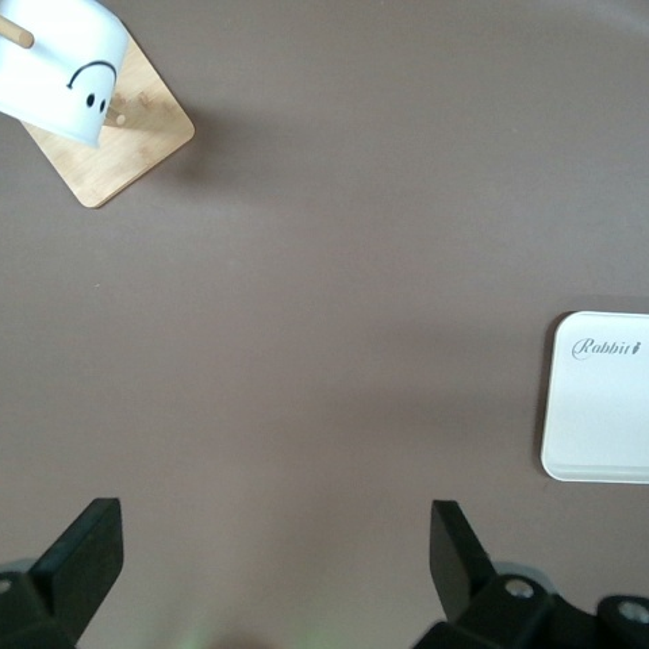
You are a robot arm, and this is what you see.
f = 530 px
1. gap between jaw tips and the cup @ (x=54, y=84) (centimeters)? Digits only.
31.4
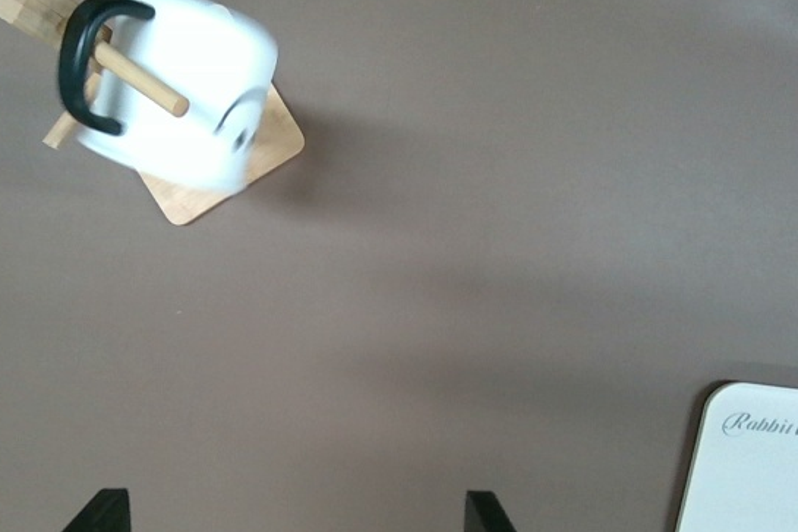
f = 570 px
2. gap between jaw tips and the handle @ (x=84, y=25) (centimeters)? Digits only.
23.5
